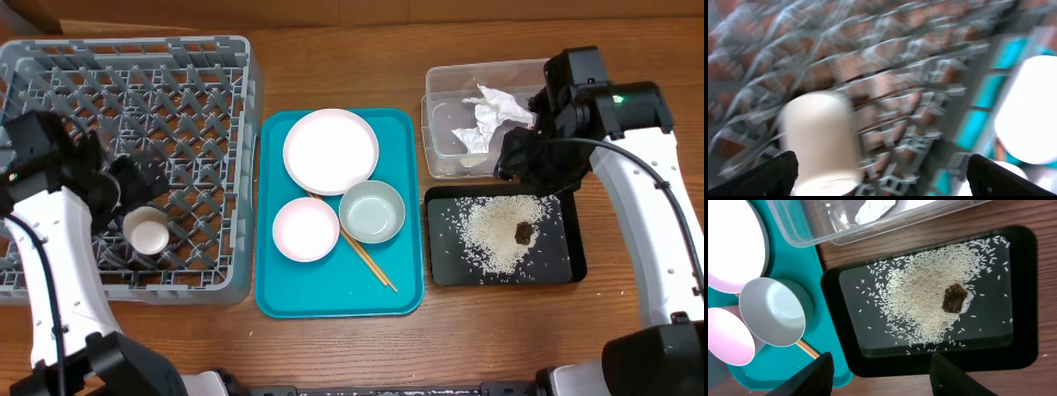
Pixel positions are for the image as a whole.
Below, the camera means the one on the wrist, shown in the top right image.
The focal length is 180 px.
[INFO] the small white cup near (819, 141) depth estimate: 14.7 cm
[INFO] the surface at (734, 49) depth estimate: 20.3 cm
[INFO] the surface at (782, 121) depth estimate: 17.2 cm
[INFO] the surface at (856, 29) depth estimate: 23.2 cm
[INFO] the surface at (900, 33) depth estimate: 24.5 cm
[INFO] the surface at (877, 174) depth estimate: 26.6 cm
